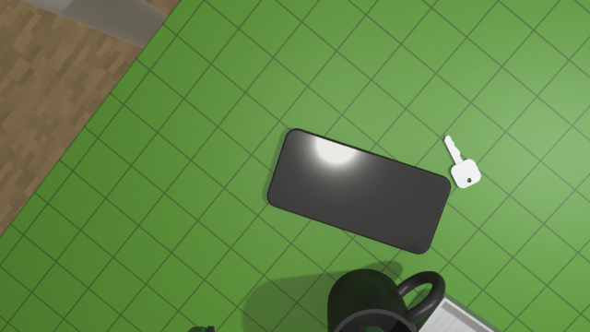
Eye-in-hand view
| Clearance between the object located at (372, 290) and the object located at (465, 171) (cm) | 7.7 |
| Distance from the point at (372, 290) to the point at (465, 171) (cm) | 13.0 |
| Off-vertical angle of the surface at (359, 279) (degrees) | 0 |
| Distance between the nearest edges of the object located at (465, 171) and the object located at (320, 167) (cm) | 0.5 |
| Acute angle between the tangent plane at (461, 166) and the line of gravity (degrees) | 88 |
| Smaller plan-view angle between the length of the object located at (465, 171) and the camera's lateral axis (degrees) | 63 |
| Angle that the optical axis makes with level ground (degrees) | 84 |
